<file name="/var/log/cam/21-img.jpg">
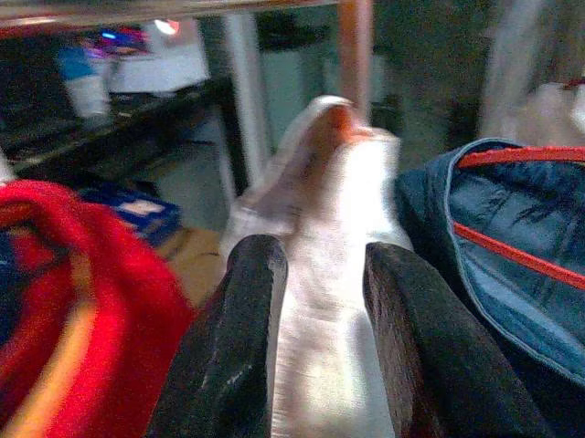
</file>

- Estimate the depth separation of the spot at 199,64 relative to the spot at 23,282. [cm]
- It's 81.5 centimetres deeper.
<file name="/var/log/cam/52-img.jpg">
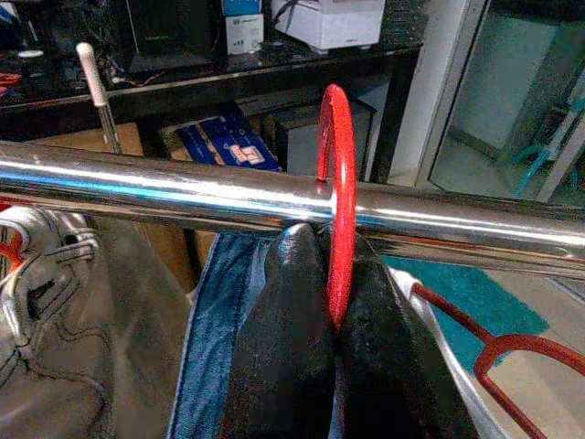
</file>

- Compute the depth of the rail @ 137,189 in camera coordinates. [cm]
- Somewhere near 11.2 centimetres.
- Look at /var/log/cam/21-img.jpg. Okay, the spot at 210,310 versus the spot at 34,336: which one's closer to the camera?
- The closer one is the spot at 210,310.
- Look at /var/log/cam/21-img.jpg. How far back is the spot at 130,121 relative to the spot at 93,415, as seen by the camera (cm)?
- Approximately 65.5 centimetres.
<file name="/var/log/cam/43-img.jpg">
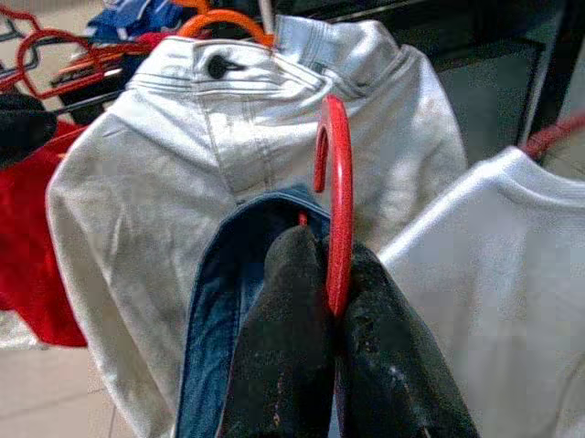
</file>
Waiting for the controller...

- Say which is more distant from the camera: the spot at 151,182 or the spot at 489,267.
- the spot at 151,182
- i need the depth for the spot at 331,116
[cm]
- It's 8.0 centimetres away.
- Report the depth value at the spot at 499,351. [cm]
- About 30.0 centimetres from the camera.
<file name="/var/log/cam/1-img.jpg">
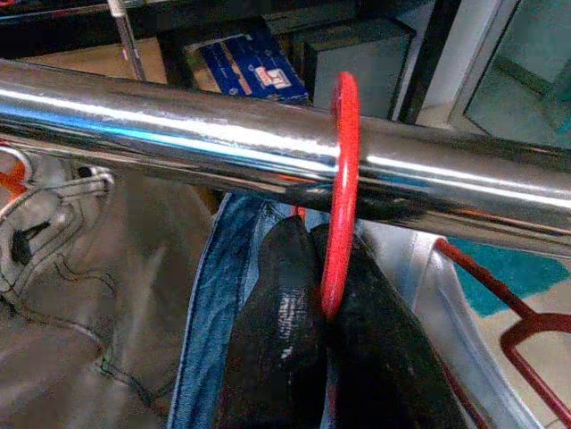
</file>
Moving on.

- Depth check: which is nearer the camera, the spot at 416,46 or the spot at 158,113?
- The spot at 158,113 sits closer.
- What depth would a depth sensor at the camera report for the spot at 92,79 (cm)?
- The camera is 11.0 centimetres from the spot at 92,79.
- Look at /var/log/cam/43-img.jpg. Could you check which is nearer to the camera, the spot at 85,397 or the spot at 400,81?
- The spot at 400,81 is closer.
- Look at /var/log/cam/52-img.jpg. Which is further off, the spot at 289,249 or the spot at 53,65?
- The spot at 53,65 is further away.
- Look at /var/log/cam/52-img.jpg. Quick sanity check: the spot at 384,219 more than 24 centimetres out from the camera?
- no
